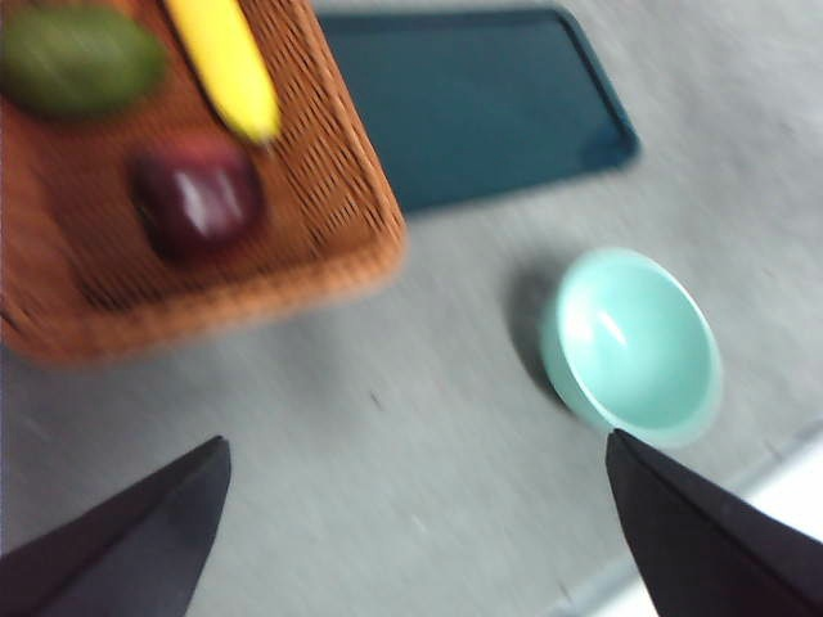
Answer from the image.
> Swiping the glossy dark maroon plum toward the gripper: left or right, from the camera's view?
right
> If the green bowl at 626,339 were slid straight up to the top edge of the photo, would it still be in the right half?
yes
